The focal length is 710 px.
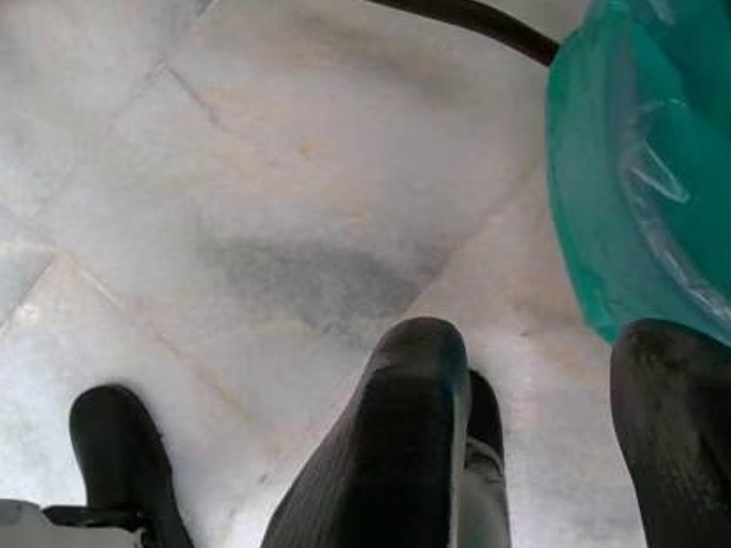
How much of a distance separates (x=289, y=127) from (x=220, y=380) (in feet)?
0.771

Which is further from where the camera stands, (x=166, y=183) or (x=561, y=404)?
(x=166, y=183)

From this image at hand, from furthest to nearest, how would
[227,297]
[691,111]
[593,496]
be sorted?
[227,297] > [593,496] > [691,111]

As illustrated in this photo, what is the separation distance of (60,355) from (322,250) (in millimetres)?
254

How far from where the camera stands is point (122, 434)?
0.612 meters

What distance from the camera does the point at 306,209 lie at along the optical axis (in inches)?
25.32

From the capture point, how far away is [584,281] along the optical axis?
1.295 ft

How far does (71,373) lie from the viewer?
0.655 meters

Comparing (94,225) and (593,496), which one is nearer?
(593,496)

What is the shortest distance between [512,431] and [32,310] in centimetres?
44.4

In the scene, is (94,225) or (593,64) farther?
(94,225)

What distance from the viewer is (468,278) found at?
614 mm

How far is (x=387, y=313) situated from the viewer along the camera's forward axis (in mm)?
621

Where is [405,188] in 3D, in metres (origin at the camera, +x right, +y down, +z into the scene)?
(0.037, -0.075, 0.632)

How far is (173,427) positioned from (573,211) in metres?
0.413

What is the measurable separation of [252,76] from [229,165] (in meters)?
0.086

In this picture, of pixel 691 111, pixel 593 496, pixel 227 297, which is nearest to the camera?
pixel 691 111

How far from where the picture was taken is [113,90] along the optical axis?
0.687m

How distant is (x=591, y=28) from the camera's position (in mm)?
367

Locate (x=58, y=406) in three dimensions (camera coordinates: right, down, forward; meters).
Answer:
(-0.271, 0.119, 0.653)

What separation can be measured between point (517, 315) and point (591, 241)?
232 mm

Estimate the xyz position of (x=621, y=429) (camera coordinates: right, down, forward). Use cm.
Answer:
(3.6, 2.2, 9.5)

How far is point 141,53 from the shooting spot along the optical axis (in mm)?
688
